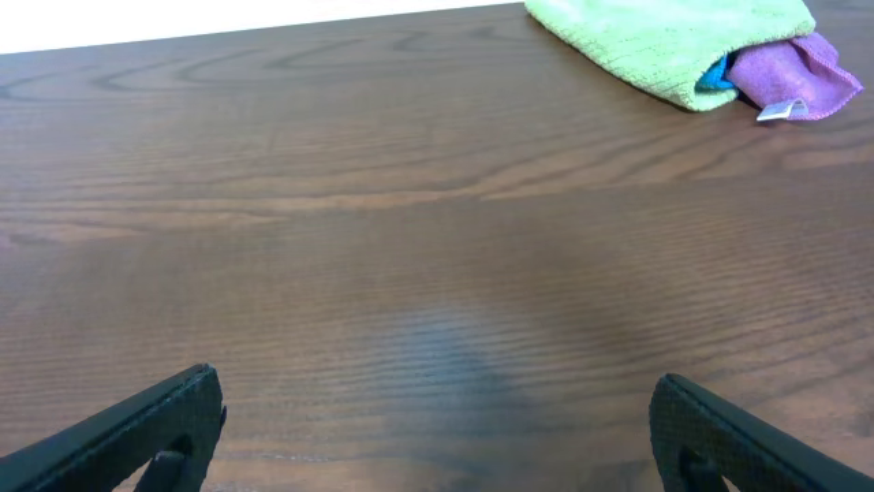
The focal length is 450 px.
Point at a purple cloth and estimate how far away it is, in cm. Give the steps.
Location: (784, 70)
Endpoints: (761, 45), (835, 111)
Apparent span = sqrt((835 - 761)**2 + (111 - 45)**2) = 99 px
Actual span ~ 7.4 cm
Depth = focal length * actual span / apparent span = 450 * 7.4 / 99 = 33.6 cm
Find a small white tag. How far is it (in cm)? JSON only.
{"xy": [781, 110], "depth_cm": 33.2}
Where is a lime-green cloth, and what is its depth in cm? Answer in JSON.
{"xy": [657, 40], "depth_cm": 37.7}
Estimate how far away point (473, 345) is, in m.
0.245
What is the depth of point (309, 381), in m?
0.236
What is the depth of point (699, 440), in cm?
7.5
